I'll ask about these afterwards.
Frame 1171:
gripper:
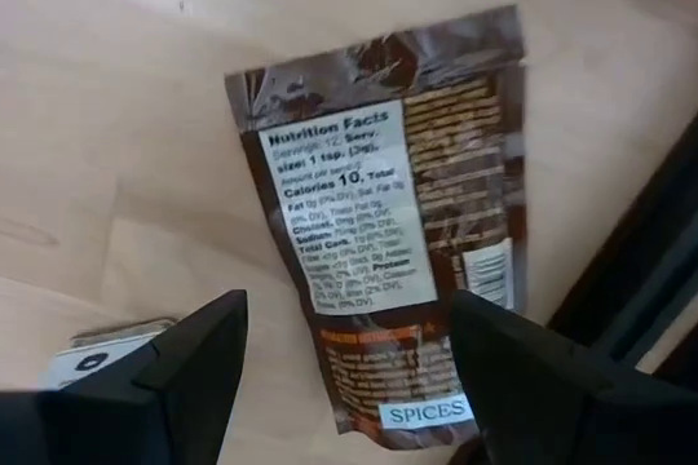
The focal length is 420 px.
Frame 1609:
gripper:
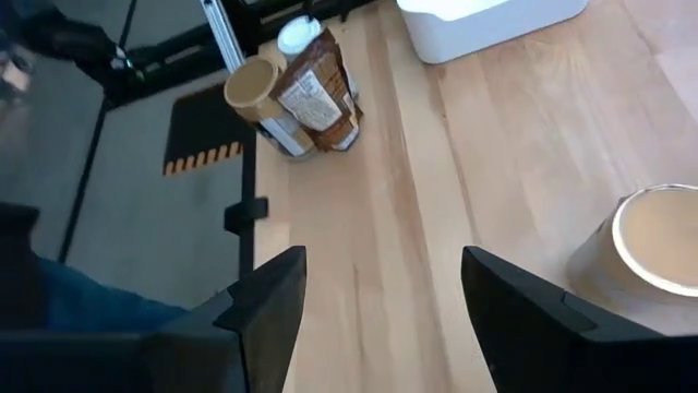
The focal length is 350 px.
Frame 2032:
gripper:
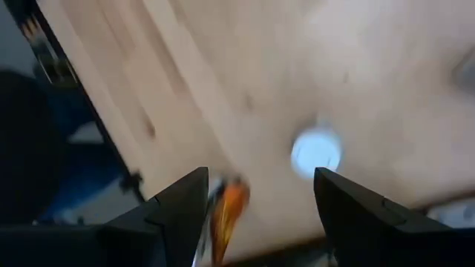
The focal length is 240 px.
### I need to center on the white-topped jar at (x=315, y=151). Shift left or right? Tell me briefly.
That's right.

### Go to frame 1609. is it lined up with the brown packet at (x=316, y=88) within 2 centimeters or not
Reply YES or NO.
NO.

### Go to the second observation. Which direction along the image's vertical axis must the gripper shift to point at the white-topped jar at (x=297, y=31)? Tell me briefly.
Up.

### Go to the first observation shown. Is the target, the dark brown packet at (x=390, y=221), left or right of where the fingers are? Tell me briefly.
Right.

